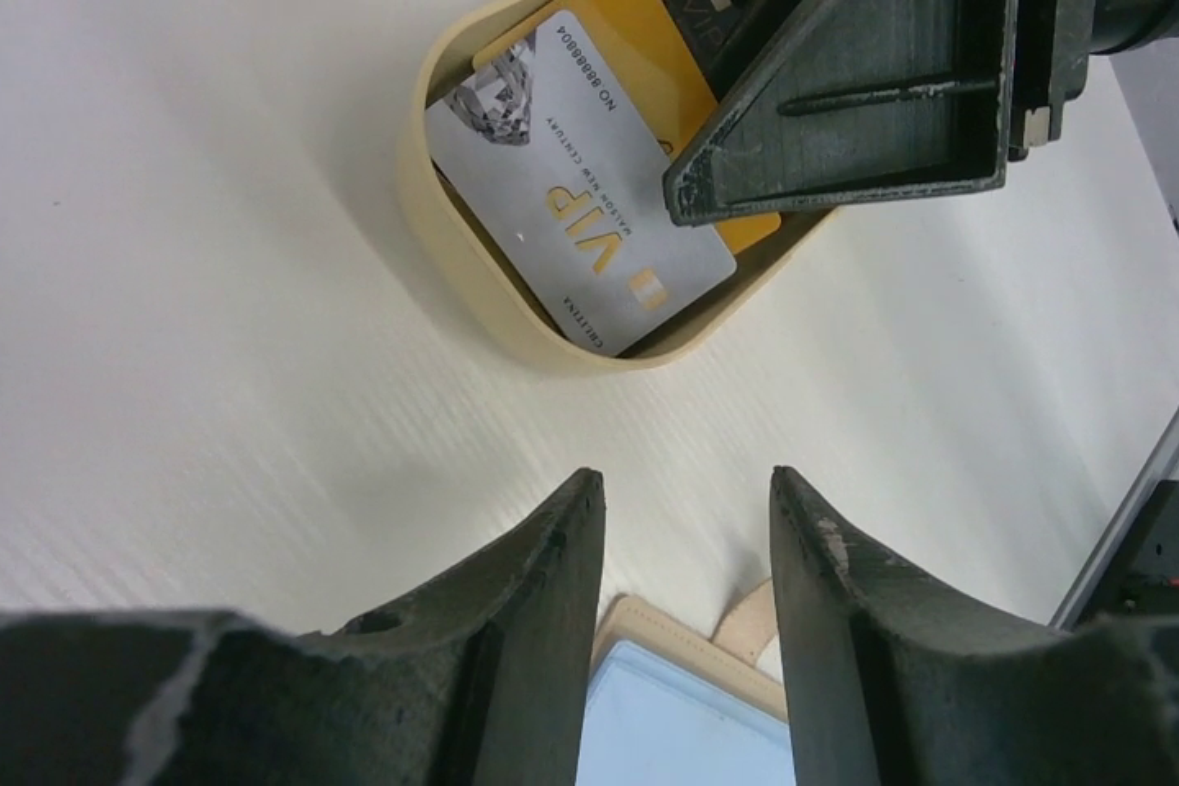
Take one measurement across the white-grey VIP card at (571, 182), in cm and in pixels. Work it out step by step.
Actual size ≈ 8.8 cm
Opposite edges: (487, 64), (667, 318)
Apparent size = √((667 − 487)² + (318 − 64)²) = 311 px
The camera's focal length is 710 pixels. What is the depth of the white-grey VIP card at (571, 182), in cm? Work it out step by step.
Depth = focal length × actual size ÷ apparent size = 710 × 8.8 ÷ 311 = 20.1 cm
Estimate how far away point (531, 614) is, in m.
0.079
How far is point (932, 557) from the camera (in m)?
0.310
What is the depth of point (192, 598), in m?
0.170
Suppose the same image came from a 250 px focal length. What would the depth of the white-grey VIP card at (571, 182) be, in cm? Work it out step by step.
Depth = focal length × actual size ÷ apparent size = 250 × 8.8 ÷ 311 = 7.1 cm
